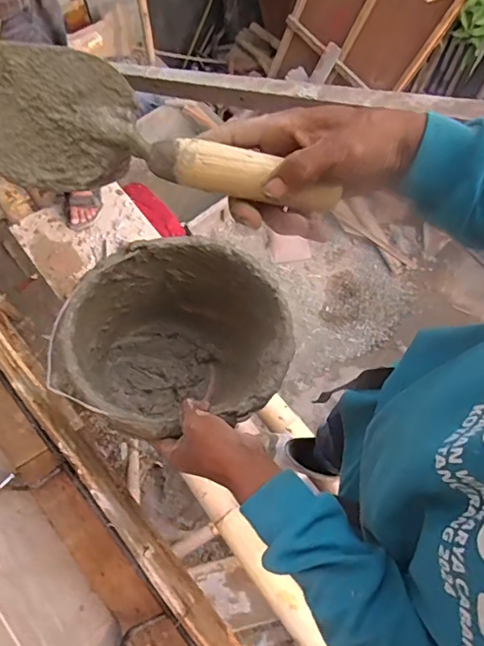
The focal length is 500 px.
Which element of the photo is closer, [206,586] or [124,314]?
[124,314]

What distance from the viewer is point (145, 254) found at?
1.843ft

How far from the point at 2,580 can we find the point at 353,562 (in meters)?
0.294

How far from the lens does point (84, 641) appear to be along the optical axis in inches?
18.41

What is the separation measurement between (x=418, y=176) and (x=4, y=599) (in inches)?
18.41

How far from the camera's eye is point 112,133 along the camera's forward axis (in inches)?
13.42

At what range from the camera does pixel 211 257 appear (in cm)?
59.5

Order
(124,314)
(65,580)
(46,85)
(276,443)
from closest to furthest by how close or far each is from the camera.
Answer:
1. (46,85)
2. (65,580)
3. (124,314)
4. (276,443)

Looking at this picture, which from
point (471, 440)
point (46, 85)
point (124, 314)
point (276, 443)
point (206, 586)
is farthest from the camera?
point (206, 586)

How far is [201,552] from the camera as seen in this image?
1.975 meters

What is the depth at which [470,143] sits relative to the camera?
0.344 meters

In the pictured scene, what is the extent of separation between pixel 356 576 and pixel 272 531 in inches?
2.97

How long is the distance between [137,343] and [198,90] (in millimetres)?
557

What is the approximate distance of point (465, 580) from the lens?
268 mm

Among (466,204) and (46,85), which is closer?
(46,85)

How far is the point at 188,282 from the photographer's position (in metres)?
0.636

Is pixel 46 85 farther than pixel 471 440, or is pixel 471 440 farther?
pixel 46 85

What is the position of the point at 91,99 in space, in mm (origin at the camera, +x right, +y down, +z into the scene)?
(-100, -149, 330)

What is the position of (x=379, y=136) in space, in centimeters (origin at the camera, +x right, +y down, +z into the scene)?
(9.2, -12.5, 33.2)

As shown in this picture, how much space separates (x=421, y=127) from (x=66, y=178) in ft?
0.831

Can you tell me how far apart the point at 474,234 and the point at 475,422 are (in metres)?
0.168

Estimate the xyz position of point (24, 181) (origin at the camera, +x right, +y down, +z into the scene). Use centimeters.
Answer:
(-15.1, -9.8, 34.4)

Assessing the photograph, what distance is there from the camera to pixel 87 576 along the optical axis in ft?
1.895
